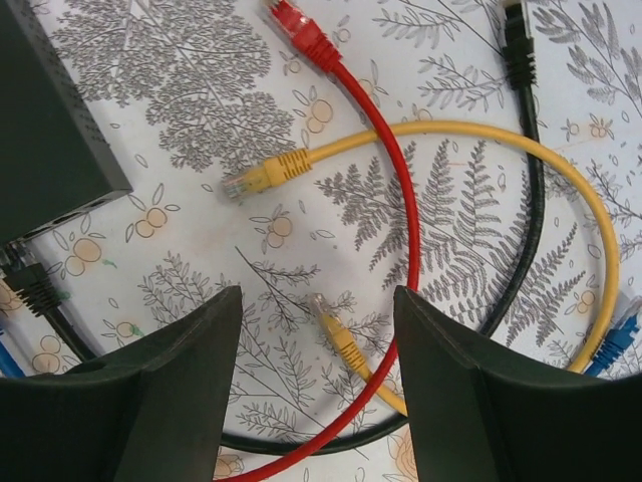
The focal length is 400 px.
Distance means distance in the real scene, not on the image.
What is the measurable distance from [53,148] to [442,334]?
0.539 ft

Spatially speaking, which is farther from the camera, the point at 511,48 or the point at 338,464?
the point at 338,464

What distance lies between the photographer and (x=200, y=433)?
9.7 centimetres

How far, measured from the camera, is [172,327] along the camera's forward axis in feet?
0.33

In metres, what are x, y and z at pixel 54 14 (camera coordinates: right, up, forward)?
(-0.120, 0.103, 0.175)

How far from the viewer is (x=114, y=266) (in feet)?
0.63

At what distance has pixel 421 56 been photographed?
0.641ft

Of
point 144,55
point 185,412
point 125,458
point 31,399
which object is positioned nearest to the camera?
point 31,399

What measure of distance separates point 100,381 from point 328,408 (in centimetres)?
17.1

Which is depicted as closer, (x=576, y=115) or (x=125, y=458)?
(x=125, y=458)

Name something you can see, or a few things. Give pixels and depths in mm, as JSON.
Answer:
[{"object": "loose blue plug", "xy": [616, 340], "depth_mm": 213}, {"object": "loose red plug", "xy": [301, 30], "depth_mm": 175}, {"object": "loose yellow plug", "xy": [336, 330], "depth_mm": 194}, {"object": "loose black plug", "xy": [517, 45], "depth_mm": 189}]

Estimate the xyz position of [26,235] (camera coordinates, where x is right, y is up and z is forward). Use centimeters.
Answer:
(-12.7, 0.4, 16.7)

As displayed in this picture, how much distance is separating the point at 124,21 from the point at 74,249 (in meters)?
0.11

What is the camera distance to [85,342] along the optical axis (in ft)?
0.64

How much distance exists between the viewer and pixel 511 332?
0.22m

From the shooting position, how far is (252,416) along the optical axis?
21.0 cm

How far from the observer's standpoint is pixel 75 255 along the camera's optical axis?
7.44 inches

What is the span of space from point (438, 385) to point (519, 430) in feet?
0.12
